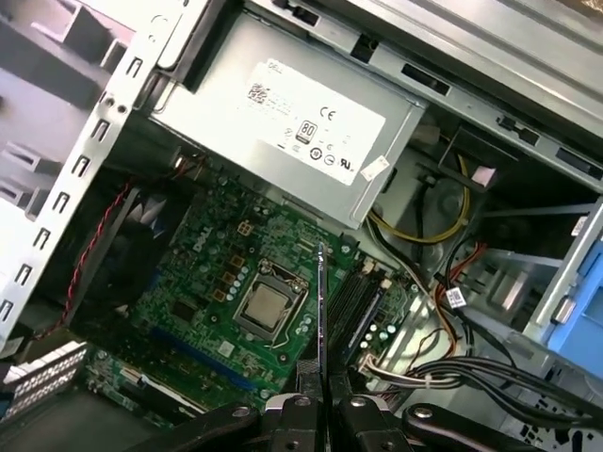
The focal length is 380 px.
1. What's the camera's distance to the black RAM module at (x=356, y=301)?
About 0.342 m
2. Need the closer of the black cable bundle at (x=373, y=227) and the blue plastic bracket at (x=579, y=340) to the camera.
The blue plastic bracket
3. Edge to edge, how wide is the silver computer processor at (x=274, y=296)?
About 0.050 m
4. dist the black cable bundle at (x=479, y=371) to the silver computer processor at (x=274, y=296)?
About 0.177 m
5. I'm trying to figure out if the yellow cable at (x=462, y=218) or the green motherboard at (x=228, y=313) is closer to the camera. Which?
The yellow cable
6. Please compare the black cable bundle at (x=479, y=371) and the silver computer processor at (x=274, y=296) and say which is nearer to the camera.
The black cable bundle
